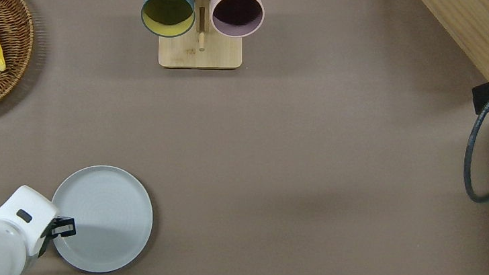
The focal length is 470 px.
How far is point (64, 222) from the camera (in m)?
0.756
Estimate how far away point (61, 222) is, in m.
0.755
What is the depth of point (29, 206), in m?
0.634
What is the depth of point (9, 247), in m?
0.579
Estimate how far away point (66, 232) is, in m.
0.753
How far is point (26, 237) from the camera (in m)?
0.622
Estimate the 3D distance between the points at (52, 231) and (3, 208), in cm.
11.7
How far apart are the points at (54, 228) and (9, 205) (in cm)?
11.9
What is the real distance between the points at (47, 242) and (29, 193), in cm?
10.6
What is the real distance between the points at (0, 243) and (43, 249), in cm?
14.1
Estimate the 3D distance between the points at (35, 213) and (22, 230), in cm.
2.7
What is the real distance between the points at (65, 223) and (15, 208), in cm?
13.4
